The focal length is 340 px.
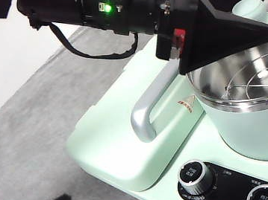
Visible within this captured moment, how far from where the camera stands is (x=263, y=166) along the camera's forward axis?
1.062 ft

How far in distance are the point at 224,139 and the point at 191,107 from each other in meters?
0.066

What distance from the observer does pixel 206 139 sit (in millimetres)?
390

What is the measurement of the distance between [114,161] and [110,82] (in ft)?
1.106

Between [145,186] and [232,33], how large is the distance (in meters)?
0.202

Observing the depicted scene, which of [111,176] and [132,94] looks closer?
[111,176]

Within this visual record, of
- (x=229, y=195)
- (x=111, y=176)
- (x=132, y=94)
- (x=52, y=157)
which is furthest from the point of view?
(x=52, y=157)

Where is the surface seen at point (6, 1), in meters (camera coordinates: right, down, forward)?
(-0.098, -0.076, 0.283)

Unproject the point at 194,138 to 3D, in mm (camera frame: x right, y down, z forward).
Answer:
(73, 47, 401)

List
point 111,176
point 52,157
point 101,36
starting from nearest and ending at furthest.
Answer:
point 111,176, point 52,157, point 101,36

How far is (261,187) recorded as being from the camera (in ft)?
0.953

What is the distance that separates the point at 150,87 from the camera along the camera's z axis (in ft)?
1.316

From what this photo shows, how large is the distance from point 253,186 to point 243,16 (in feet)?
0.527

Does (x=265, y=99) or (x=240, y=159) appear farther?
(x=240, y=159)

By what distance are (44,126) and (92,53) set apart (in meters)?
0.232

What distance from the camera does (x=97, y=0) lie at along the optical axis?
272 millimetres

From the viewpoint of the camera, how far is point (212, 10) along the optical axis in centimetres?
26.5

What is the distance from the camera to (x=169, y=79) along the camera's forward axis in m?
0.399

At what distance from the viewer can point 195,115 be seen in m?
0.412

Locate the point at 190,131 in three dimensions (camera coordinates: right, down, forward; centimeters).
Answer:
(7.0, 4.0, 41.2)

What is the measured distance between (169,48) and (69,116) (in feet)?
1.538

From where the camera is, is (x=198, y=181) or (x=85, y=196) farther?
(x=85, y=196)

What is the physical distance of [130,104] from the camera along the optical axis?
463mm
